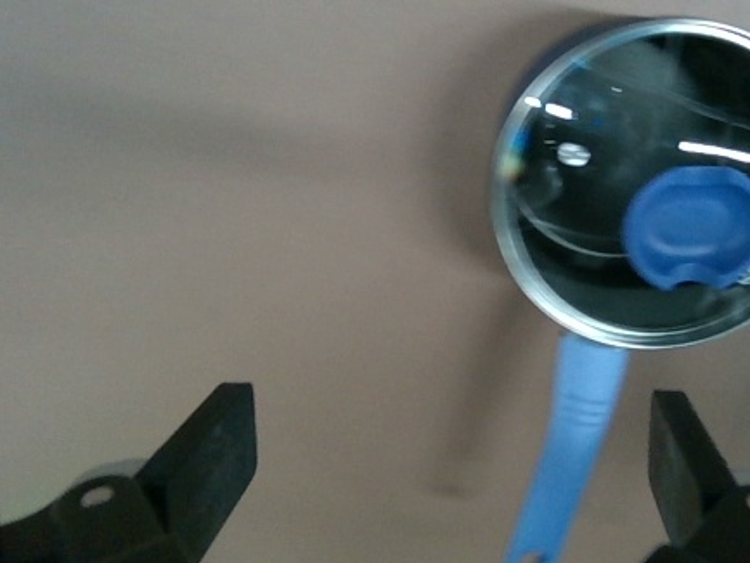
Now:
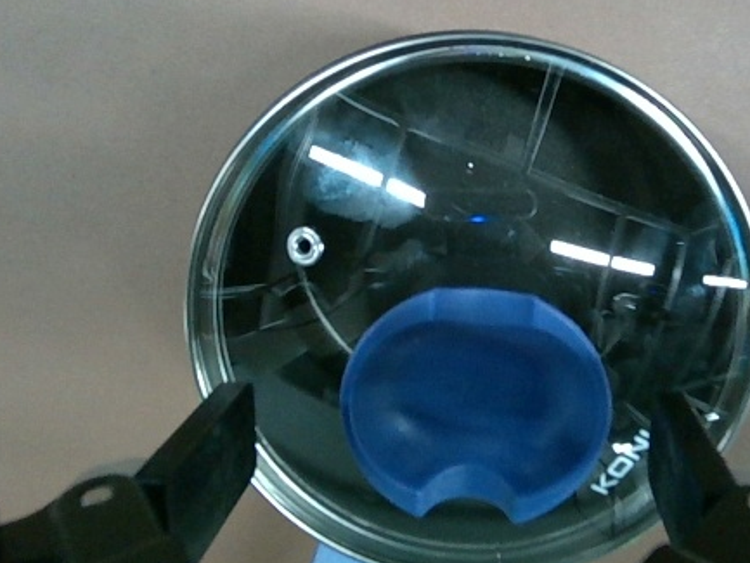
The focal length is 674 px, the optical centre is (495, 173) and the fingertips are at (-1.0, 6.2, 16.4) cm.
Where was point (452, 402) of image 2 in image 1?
[684, 229]
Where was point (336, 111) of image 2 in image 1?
[577, 72]
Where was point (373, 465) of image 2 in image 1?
[643, 266]
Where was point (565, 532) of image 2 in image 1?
[736, 306]
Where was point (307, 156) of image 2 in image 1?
[559, 104]
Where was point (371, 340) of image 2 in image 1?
[638, 200]
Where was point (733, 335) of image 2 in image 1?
out of view
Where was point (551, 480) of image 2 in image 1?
[736, 265]
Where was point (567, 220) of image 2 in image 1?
[693, 128]
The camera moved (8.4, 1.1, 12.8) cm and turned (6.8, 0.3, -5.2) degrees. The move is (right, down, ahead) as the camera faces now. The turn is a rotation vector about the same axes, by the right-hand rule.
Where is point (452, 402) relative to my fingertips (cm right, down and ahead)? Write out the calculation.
In image 1: (684, 229)
Lens distortion: small
Corrected for the turn = (684, 229) rotated by (-6.8, -0.3, 5.2) degrees = (674, 328)
Disparity in x = 674 - 452 = 222 px
Pixels from centre = 674 - 495 = 179 px
Depth = (focal length * move right - pixels from centre * move ahead) / disparity = (674 * 8.4 - 179 * 12.8) / 222 = (5661.6 - 2291.2) / 222 = 3370.4 / 222 = 15.2 cm
Right of the camera = (x - centre x) * depth / focal length = (452 - 495) * 15.2 / 674 = -1.0 cm
Down from the camera = (y - centre y) * depth / focal length = (402 - 173) * 15.2 / 674 = 5.2 cm
Offset = (right, down, depth) - fingertips = (-1.0, 5.2, 15.2) - (-1.0, 6.2, 16.4) = (0.0, -1.0, -1.2) cm
Is that point where the fingertips would close? maybe
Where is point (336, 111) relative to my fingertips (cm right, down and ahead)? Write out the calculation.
In image 1: (577, 72)
Lens distortion: small
Corrected for the turn = (577, 72) rotated by (-6.8, -0.3, 5.2) degrees = (578, 160)
Disparity in x = 578 - 336 = 242 px
Pixels from centre = 578 - 495 = 83 px
Depth = (focal length * move right - pixels from centre * move ahead) / disparity = (674 * 8.4 - 83 * 12.8) / 242 = (5661.6 - 1062.4) / 242 = 4599.2 / 242 = 19.0 cm
Right of the camera = (x - centre x) * depth / focal length = (336 - 495) * 19.0 / 674 = -4.5 cm
Down from the camera = (y - centre y) * depth / focal length = (111 - 173) * 19.0 / 674 = -1.7 cm
Offset = (right, down, depth) - fingertips = (-4.5, -1.7, 19.0) - (-1.0, 6.2, 16.4) = (-3.5, -7.9, 2.6) cm
Is that point where the fingertips would close? no
